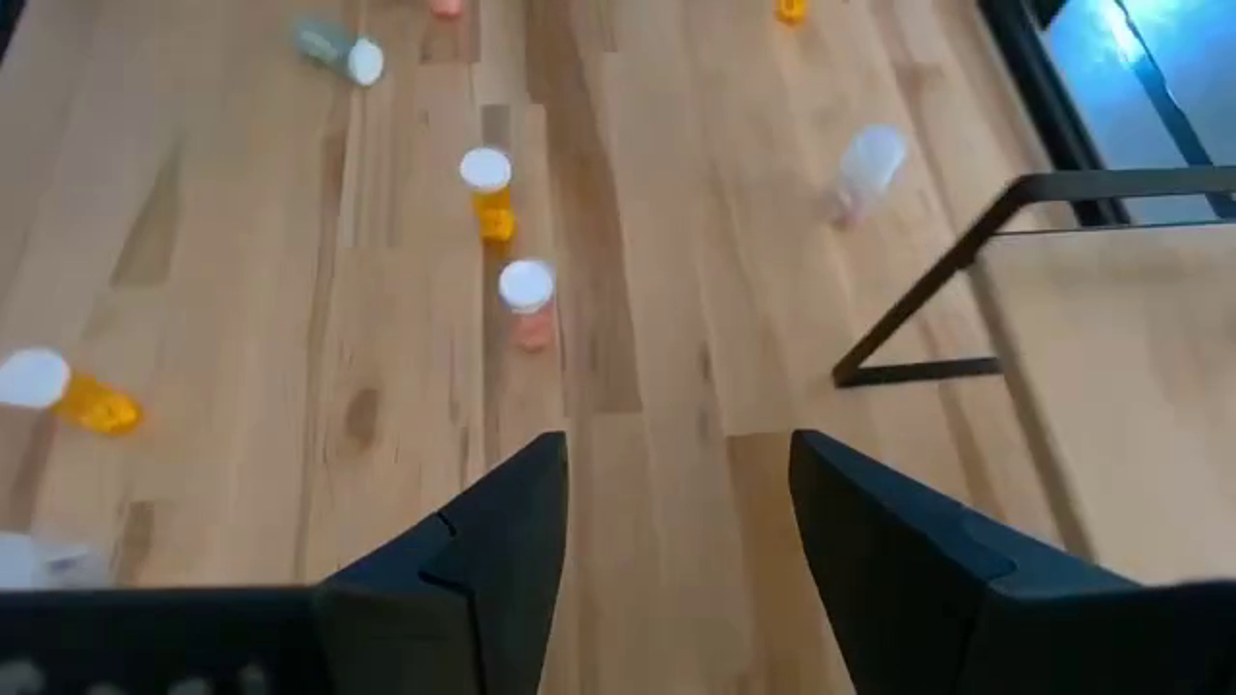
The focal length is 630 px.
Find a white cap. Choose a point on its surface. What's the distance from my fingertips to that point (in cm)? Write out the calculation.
Where the fingertips would meet: pixel (692, 454), depth ≈ 10.9 cm
White cap: pixel (526, 280), depth ≈ 30.8 cm
Forward = object depth − fingertip depth = 30.8 − 10.9 = 19.9 cm
Right of the fingertips ≈ -6.2 cm
Down from the fingertips ≈ -5.1 cm
Total distance = √(forward² + right² + down²) = √(19.9² + (-6.2)² + (-5.1)²) = 21.5 cm
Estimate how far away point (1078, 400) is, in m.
0.21
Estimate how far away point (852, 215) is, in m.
0.41
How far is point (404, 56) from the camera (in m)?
0.44
